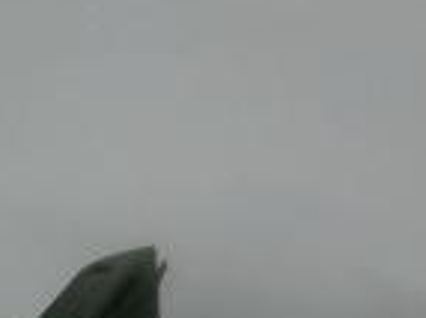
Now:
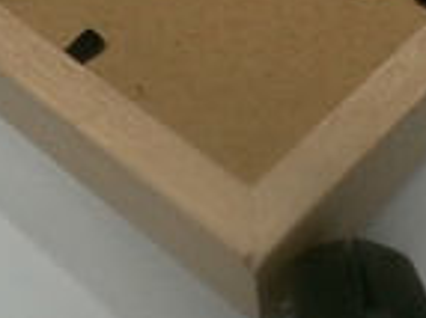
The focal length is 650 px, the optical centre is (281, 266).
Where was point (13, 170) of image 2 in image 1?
out of view
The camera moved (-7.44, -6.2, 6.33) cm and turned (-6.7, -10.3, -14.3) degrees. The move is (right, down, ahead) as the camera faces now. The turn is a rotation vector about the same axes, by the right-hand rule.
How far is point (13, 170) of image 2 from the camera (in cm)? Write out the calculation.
In image 1: out of view, so can't triangulate
Estimated depth ≈ 13.0 cm
